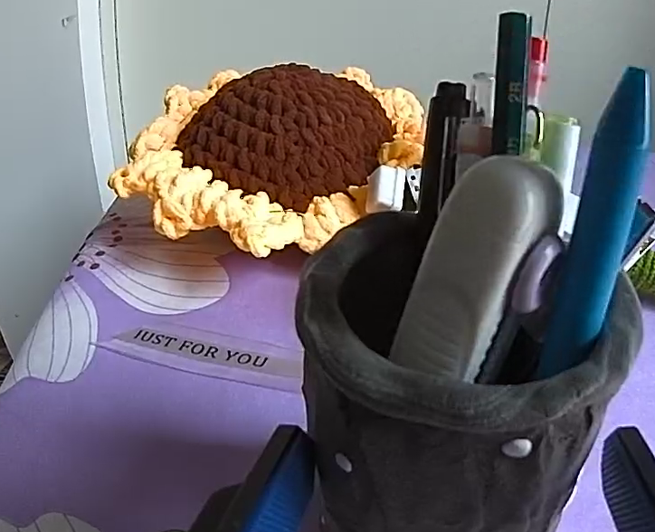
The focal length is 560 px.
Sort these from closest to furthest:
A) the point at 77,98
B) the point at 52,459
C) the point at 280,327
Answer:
the point at 52,459
the point at 280,327
the point at 77,98

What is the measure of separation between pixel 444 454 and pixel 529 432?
0.051 feet

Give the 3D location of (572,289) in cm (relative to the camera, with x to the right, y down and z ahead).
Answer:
(4.2, 0.4, 8.9)

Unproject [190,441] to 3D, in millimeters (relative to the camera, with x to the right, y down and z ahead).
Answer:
(-54, 64, 200)

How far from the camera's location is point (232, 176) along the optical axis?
0.290 meters

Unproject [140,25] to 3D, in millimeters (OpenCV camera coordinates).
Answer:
(-237, -282, 598)

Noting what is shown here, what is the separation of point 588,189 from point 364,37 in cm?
58.9

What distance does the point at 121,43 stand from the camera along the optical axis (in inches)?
23.92

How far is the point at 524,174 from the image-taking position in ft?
0.288

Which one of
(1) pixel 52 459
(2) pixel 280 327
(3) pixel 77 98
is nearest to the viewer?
(1) pixel 52 459

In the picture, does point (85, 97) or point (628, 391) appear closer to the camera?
point (628, 391)

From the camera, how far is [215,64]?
2.060 ft

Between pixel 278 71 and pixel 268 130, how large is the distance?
4.7 cm

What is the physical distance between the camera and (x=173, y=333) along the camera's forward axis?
256 mm

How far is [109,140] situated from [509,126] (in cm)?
64.9

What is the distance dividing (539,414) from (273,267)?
0.232 meters

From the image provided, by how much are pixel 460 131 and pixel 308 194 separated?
0.580 ft

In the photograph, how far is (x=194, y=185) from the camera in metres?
0.283

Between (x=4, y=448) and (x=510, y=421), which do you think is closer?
(x=510, y=421)

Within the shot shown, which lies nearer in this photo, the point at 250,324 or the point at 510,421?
the point at 510,421

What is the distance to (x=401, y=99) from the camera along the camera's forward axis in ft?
1.217

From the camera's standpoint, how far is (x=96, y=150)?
24.54 inches

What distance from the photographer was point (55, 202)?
0.639 m
